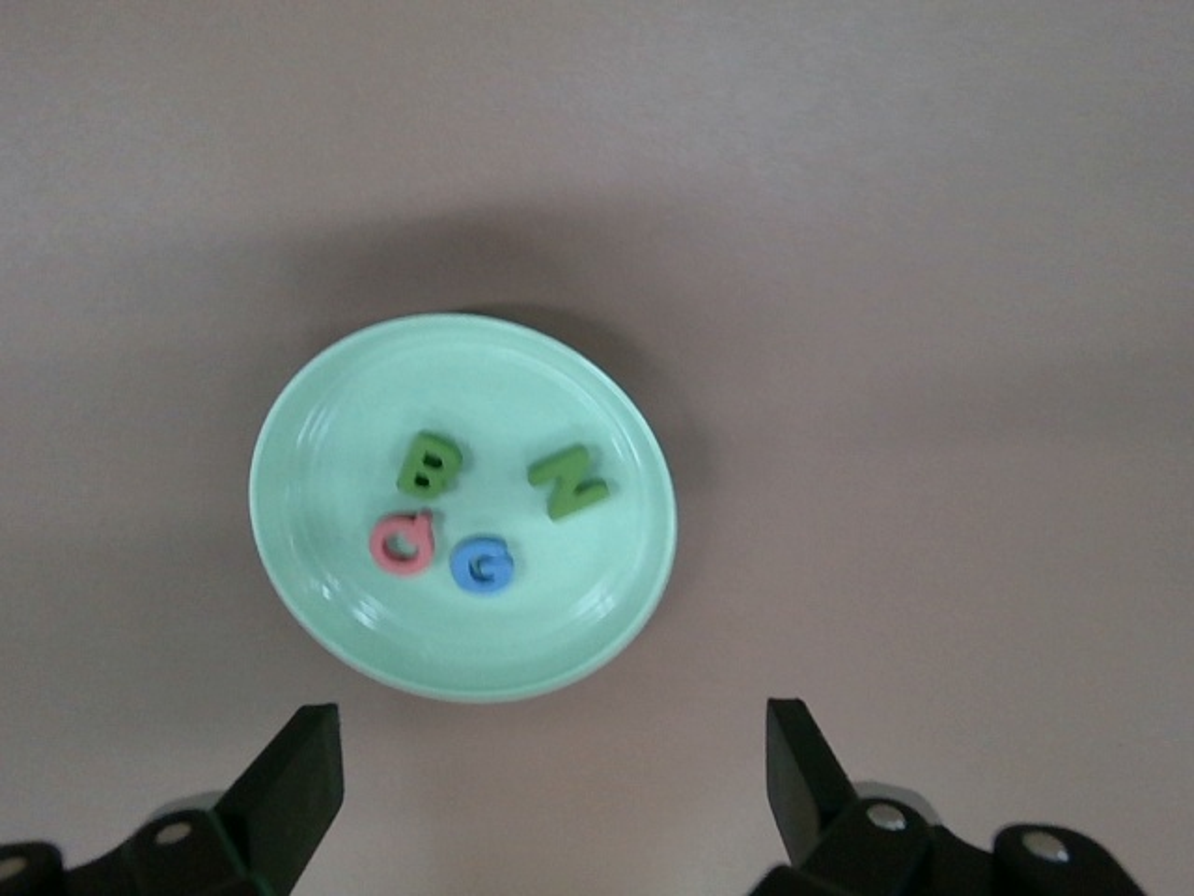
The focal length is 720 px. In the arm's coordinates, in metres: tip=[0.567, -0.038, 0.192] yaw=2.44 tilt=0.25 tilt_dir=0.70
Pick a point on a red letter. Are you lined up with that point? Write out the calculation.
Red letter: pixel (402, 546)
Going straight down, the gripper lands at: (590, 437)
Offset right in the picture ≈ -0.096 m
Offset up in the picture ≈ -0.059 m
Picture right, in the arm's axes = (cos(yaw), sin(yaw)) = (cos(2.44), sin(2.44)) = (-0.764, 0.645)
Picture up, in the arm's axes = (-sin(yaw), cos(yaw)) = (-0.645, -0.764)
Move = offset right · picture right + offset up · picture up = -0.096 · (-0.764, 0.645) + (-0.059) · (-0.645, -0.764) = (0.111, -0.017) m
New position = tip + move = (0.567, -0.038) + (0.111, -0.017) = (0.678, -0.055) m
Distance to move = √(0.111² + (-0.017)²) = 0.112 m
Lined up (within 0.02 m)? 0.112 ≥ 0.02, so no
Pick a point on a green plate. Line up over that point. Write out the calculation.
Green plate: pixel (299, 560)
Going straight down, the gripper lands at: (590, 437)
Offset right in the picture ≈ -0.144 m
Offset up in the picture ≈ -0.060 m
Picture right, in the arm's axes = (cos(yaw), sin(yaw)) = (cos(2.44), sin(2.44)) = (-0.764, 0.645)
Picture up, in the arm's axes = (-sin(yaw), cos(yaw)) = (-0.645, -0.764)
Move = offset right · picture right + offset up · picture up = -0.144 · (-0.764, 0.645) + (-0.060) · (-0.645, -0.764) = (0.149, -0.047) m
New position = tip + move = (0.567, -0.038) + (0.149, -0.047) = (0.716, -0.085) m
Distance to move = √(0.149² + (-0.047)²) = 0.156 m
Lined up before the move (within 0.02 m)? 0.156 ≥ 0.02, so no
